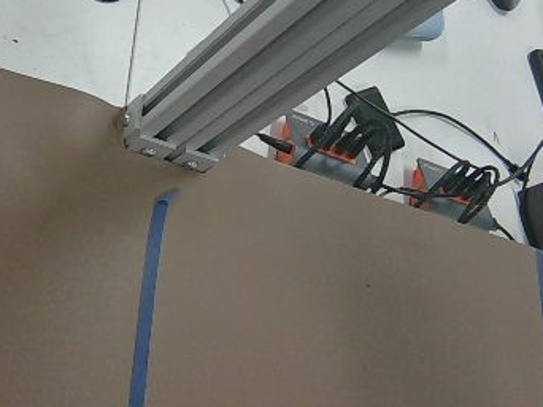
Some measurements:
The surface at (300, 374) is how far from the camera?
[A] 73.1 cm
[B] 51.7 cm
B

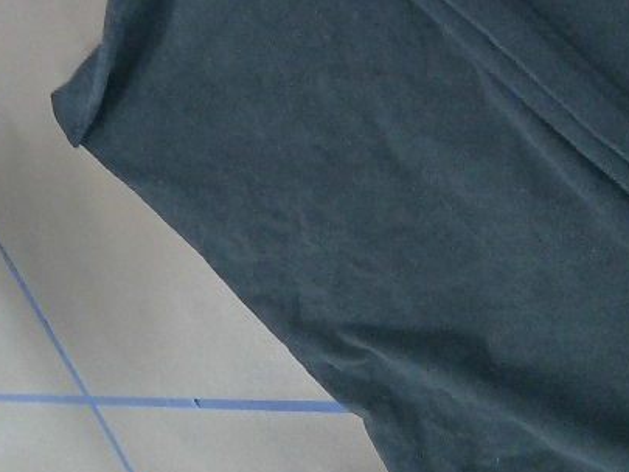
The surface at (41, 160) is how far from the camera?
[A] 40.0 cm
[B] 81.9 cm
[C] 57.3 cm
C

